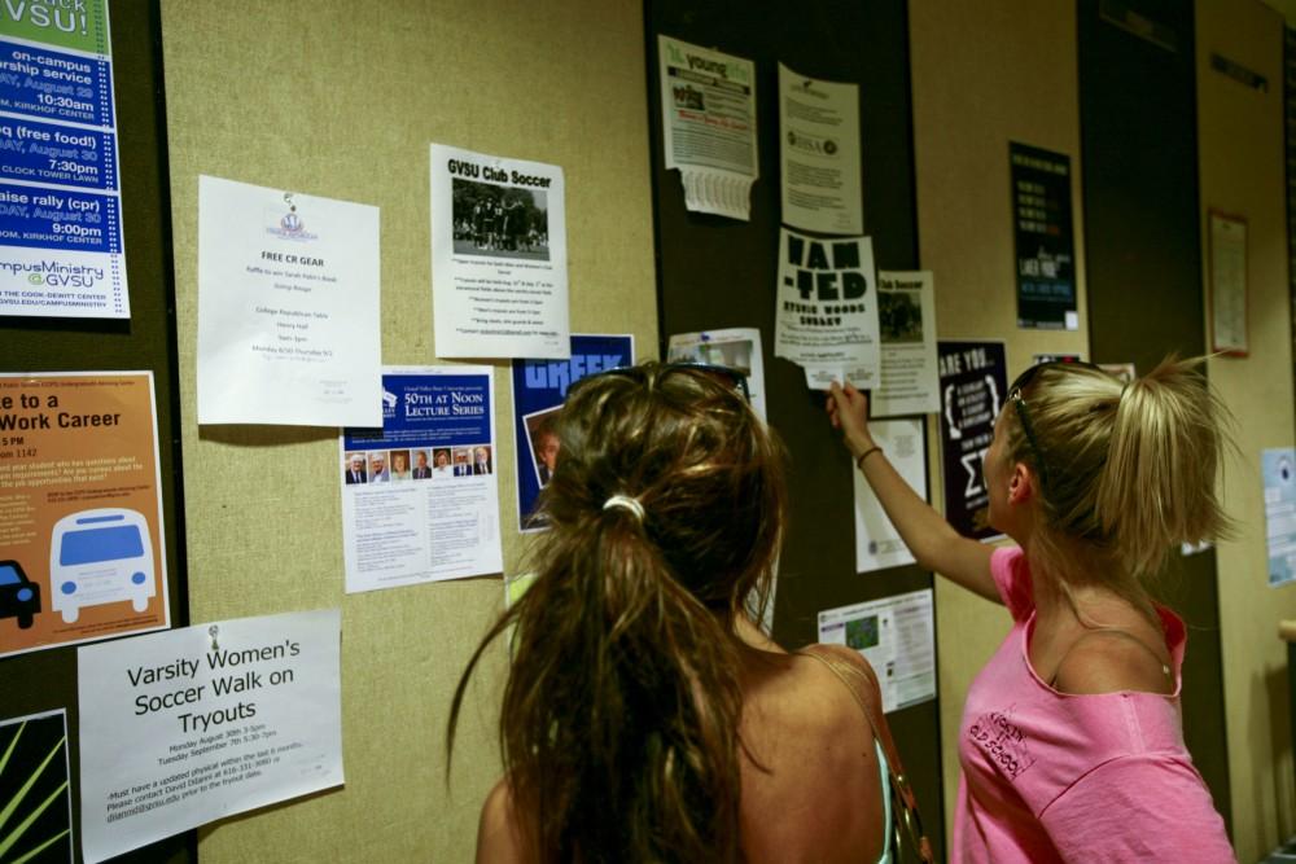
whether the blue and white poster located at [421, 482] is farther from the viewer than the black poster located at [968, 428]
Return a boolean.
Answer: False
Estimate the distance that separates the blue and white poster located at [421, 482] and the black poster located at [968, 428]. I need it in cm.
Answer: 111.6 centimeters
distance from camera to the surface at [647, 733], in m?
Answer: Close to 0.991 meters.
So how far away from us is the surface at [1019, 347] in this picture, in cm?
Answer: Looks like 219.3 centimeters.
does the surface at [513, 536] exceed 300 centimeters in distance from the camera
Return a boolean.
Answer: False
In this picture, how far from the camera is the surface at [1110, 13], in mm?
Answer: The surface at [1110, 13] sits about 2430 millimeters away.
